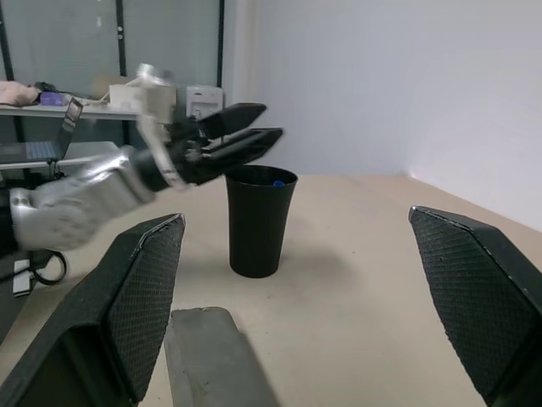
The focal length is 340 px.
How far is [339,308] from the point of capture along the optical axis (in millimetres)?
354

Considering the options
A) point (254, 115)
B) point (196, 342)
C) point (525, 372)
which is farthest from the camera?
point (254, 115)

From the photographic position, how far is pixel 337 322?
1.089 feet

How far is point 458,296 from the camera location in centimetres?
7.7

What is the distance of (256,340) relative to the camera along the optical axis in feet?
0.99

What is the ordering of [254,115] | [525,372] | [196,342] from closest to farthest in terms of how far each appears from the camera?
[525,372] → [196,342] → [254,115]

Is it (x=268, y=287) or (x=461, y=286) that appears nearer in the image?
(x=461, y=286)

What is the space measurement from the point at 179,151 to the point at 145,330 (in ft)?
0.86

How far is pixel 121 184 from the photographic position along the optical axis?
31.7 centimetres

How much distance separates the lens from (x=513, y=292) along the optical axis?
0.06 meters

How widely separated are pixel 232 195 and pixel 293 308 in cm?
13.4

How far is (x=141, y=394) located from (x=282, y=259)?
0.38 meters

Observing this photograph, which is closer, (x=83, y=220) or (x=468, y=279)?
(x=468, y=279)

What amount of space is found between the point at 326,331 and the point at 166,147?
22.9 cm

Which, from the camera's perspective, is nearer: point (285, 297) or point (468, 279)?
point (468, 279)

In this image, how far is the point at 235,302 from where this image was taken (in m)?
0.35

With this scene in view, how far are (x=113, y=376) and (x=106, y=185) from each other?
10.97 inches

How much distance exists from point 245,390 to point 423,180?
826 mm

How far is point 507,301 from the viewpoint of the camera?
0.06m

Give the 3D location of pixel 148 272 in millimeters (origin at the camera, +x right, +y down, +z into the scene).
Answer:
(-25, 16, 73)

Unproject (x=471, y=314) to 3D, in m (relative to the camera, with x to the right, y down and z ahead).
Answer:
(0.045, 0.025, 0.072)

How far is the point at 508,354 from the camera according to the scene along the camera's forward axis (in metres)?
0.06

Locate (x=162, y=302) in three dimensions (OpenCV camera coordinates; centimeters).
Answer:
(-2.5, 2.5, 8.2)
